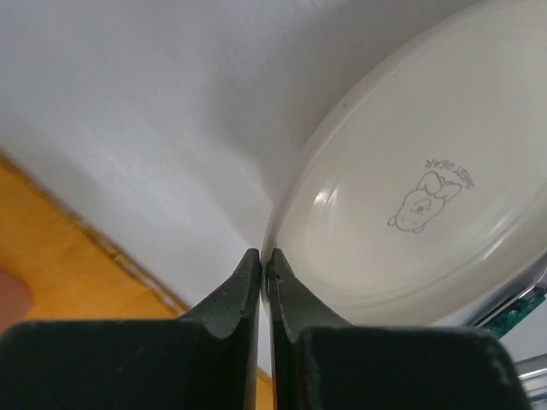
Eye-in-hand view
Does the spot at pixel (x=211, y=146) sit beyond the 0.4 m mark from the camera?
No
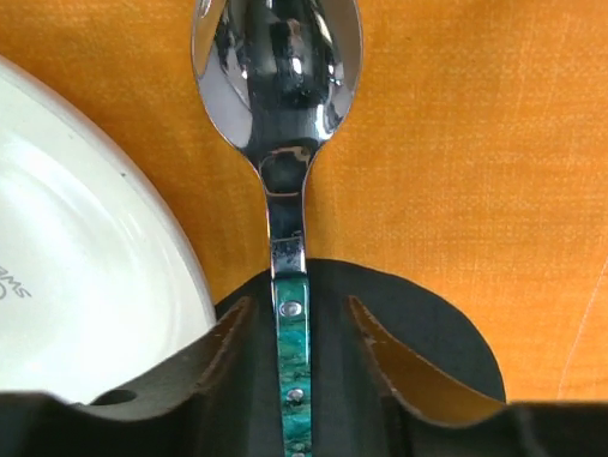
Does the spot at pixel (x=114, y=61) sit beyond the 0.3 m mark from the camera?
No
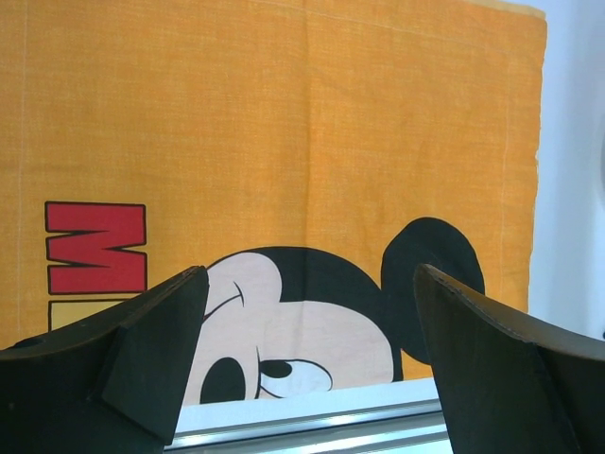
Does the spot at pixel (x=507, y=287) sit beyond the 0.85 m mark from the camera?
No
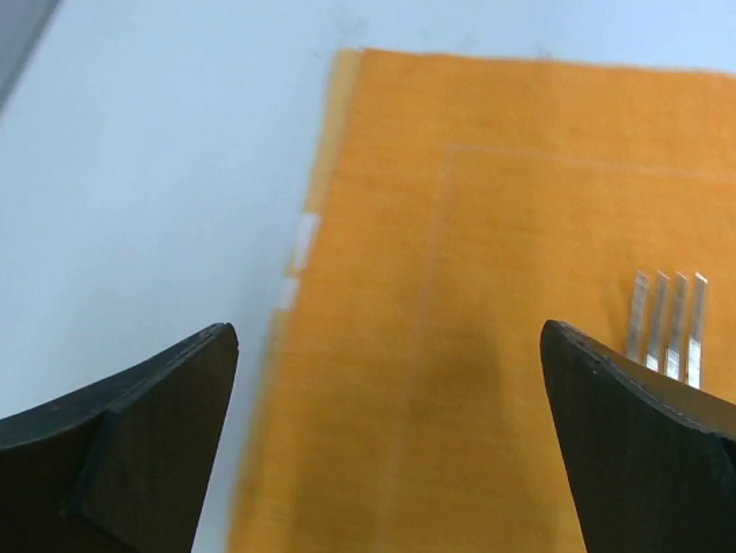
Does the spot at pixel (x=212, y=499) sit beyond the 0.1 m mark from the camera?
Yes
